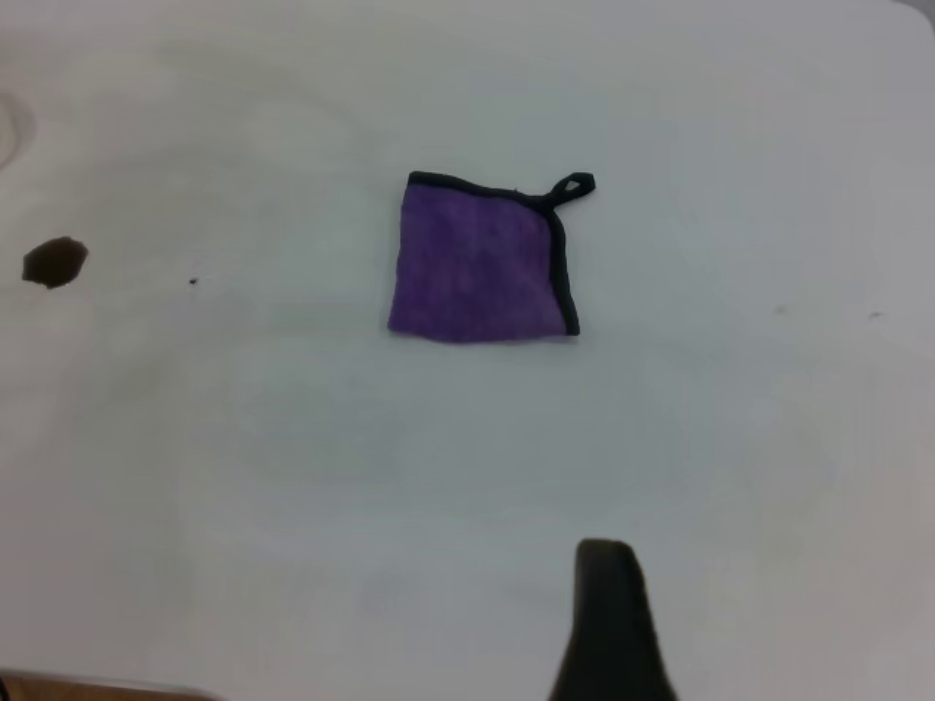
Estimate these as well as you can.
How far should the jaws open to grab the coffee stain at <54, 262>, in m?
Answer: 0.037m
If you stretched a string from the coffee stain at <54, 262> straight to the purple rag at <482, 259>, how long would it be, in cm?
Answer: 27.4cm
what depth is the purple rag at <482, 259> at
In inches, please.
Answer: 22.1in
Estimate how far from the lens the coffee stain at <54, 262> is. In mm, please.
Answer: 574mm
